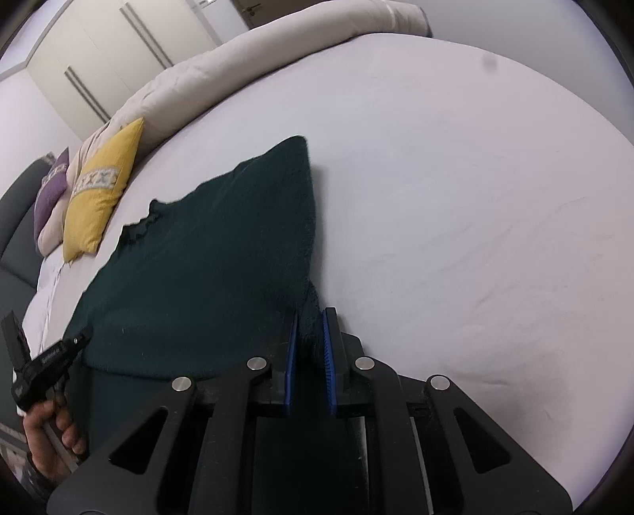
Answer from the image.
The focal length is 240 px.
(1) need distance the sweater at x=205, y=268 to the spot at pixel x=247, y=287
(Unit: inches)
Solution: Roughly 2.0 in
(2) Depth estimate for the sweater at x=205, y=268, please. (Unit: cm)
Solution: Roughly 18.2 cm
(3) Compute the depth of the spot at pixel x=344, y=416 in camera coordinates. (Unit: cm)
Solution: Roughly 6.6 cm
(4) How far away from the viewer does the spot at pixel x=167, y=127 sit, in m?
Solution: Roughly 0.557 m
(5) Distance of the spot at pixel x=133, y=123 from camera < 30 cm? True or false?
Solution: False
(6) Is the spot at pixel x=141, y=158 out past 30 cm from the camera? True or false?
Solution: True
